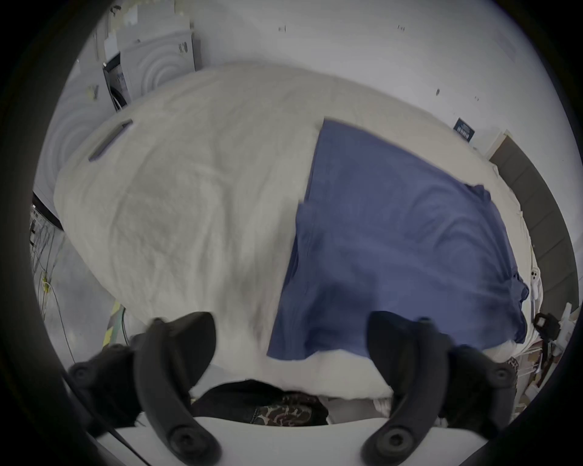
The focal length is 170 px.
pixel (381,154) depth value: 10.1 inches
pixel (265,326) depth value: 5.4 inches
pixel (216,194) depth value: 7.3 inches
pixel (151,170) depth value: 7.7 inches
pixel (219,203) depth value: 7.1 inches
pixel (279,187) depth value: 7.9 inches
